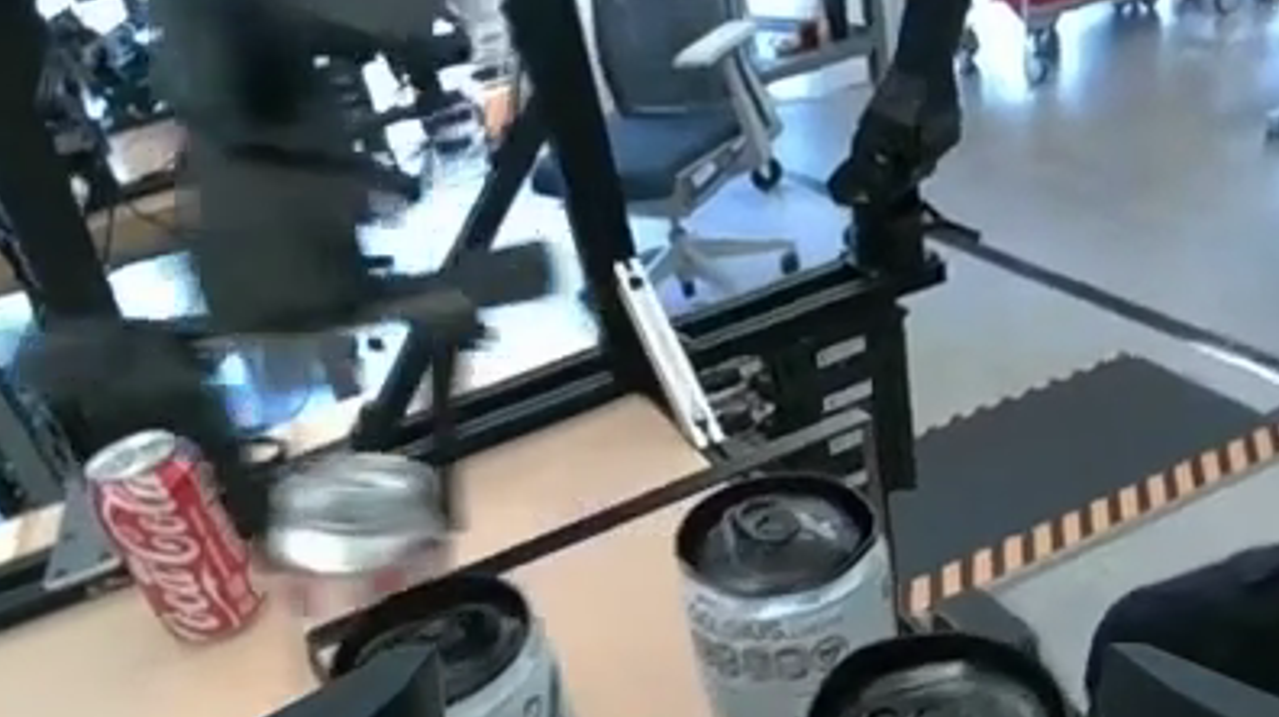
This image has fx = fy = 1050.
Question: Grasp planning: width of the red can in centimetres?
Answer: About 6.2 centimetres.

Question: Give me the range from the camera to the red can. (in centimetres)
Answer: About 61.0 centimetres.

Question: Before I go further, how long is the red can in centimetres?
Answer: About 13.6 centimetres.

